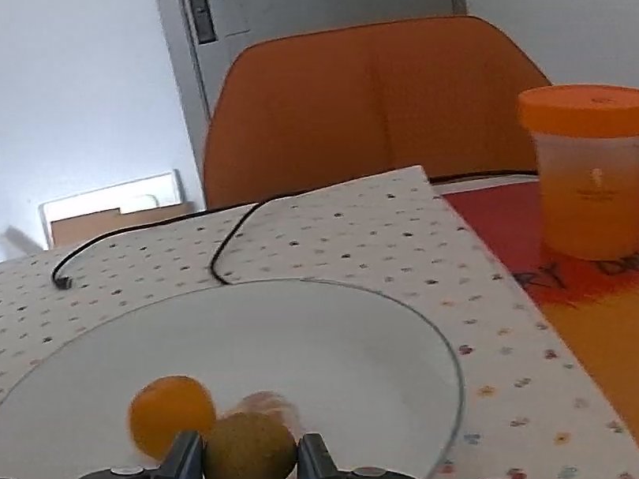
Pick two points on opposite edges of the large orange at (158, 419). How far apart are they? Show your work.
Physical size: about 3.9 cm
Endpoints: (130, 435), (208, 392)
Size in pixels = sqrt((208 - 130)^2 + (435 - 392)^2) = 89 px
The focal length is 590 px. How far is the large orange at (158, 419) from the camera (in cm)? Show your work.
Depth = focal length * physical size / size in pixels = 590 * 3.9 / 89 = 25.9 cm
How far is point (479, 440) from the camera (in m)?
0.23
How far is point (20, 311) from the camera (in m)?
0.46
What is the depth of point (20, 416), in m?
0.26
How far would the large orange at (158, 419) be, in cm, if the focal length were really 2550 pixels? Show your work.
Depth = focal length * physical size / size in pixels = 2550 * 3.9 / 89 = 111.7 cm
